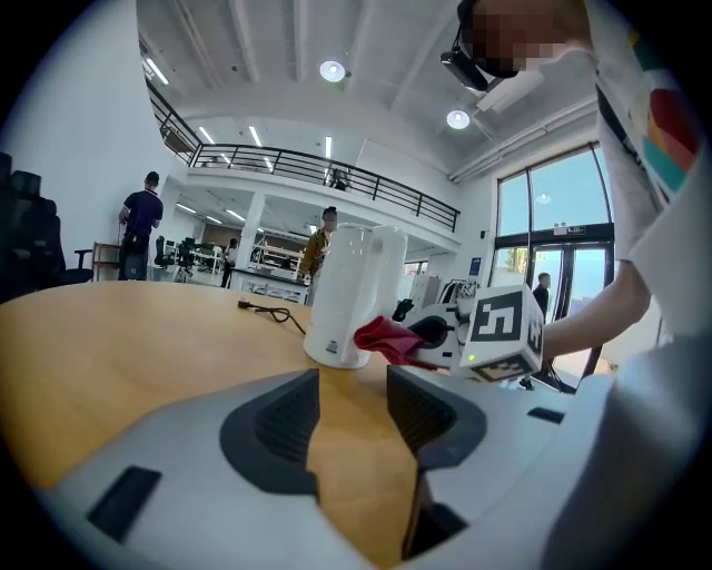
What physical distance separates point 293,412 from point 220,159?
19.071 ft

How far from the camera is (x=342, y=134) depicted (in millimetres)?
3697

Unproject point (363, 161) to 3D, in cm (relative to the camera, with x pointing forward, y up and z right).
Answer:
(394.4, 332.7, 19.8)

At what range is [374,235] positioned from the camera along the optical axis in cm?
28.2

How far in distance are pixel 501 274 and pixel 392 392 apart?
4.837 m

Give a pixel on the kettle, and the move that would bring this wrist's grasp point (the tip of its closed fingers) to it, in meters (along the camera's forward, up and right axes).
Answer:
[347, 295], offset (0.178, 0.035, -0.022)

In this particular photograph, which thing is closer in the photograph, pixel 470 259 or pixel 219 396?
pixel 219 396

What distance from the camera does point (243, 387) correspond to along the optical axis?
69mm

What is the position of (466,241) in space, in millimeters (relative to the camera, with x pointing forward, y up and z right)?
(4211, 1260, 3153)

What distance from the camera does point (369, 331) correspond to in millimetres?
233

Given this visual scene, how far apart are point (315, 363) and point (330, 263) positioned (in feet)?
0.625

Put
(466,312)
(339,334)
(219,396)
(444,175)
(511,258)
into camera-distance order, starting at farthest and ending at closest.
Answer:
(444,175) > (511,258) > (339,334) > (466,312) > (219,396)

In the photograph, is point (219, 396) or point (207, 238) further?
point (207, 238)

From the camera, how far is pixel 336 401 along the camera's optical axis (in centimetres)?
20.5

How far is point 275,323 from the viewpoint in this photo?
1.467ft

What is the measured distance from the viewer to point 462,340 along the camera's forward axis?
180mm

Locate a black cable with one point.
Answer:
(275, 313)

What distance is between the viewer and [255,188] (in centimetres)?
321.8

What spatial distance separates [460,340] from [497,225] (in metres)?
5.196

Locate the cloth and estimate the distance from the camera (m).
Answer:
[383,335], 0.227 m
